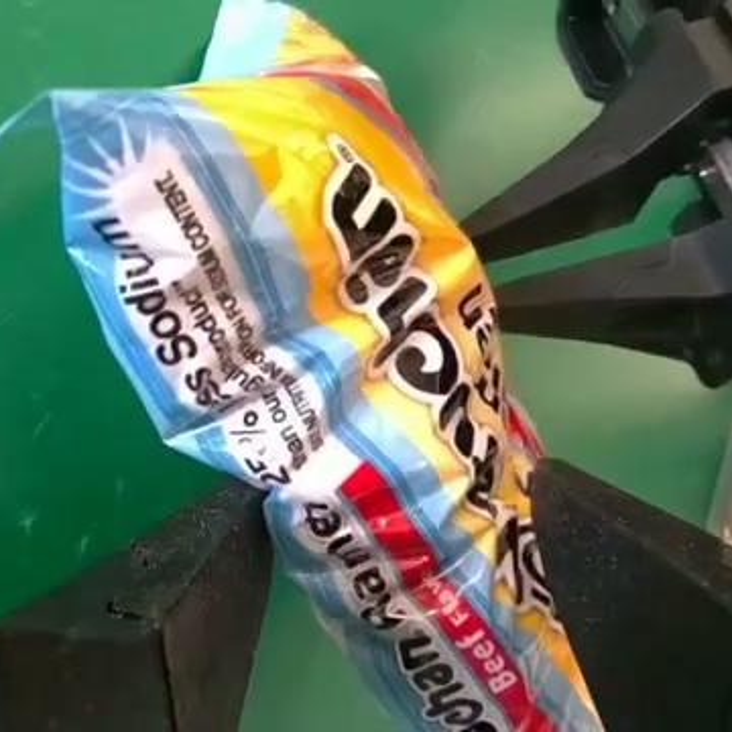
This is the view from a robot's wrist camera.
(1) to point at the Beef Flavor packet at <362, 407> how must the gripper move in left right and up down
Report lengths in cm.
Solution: Left by 0.8 cm, up by 1.5 cm.
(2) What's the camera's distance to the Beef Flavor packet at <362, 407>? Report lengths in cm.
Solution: 10.3 cm.
